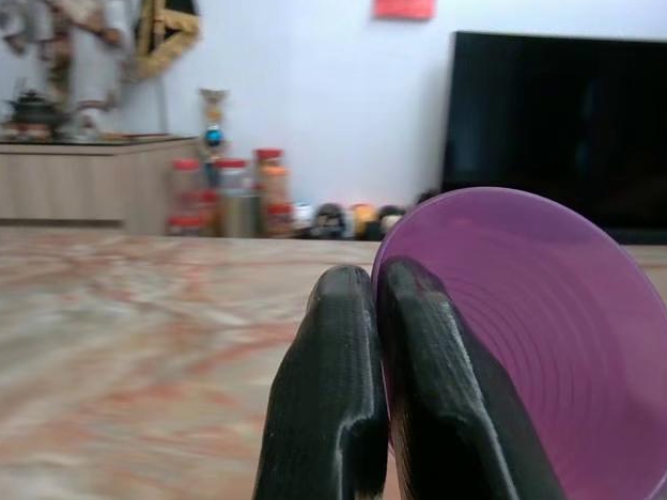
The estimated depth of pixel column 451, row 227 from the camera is 0.117 m.
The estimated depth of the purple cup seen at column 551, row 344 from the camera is 0.120 m.
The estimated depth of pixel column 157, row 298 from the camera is 0.567 m.
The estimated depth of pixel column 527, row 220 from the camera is 0.117 m.
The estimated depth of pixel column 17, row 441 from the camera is 0.317 m.
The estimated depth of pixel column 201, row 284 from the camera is 0.630 m.
